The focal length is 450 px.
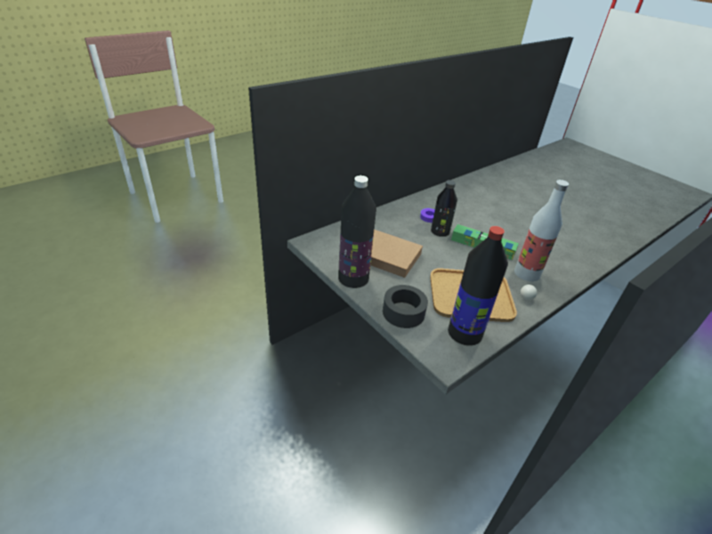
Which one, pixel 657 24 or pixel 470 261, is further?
pixel 657 24

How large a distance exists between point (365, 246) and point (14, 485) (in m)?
1.287

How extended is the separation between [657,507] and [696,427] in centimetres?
42.5

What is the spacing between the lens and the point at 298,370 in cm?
175.8

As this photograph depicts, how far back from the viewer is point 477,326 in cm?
105.8

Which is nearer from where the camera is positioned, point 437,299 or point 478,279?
point 478,279

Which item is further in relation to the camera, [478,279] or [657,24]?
[657,24]

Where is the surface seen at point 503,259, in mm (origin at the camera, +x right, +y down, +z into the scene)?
(314, -16, 959)

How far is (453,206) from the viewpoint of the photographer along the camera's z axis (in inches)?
55.13

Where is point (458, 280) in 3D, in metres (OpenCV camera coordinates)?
(0.294, 0.040, 1.290)

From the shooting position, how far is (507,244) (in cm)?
138.9

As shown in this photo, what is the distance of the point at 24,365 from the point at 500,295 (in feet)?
5.690

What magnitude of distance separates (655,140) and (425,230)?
121.2 centimetres

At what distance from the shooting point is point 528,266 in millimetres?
1287

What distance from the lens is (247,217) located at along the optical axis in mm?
2579

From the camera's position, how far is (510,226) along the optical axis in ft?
5.057

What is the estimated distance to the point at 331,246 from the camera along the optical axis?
1.387 metres
